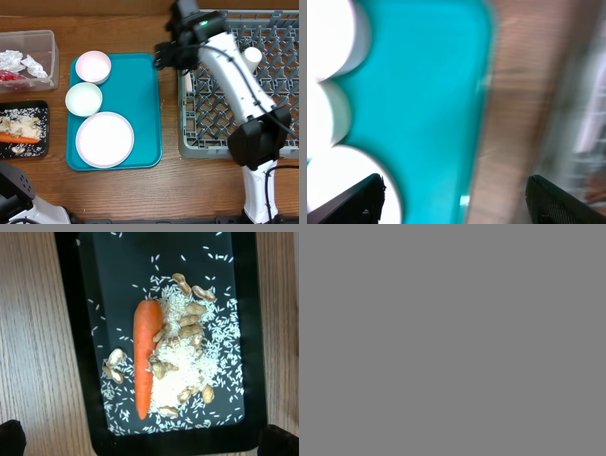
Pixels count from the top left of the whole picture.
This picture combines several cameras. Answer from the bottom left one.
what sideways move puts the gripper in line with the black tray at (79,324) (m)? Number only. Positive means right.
-0.071
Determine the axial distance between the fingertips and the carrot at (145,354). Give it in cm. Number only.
16.1
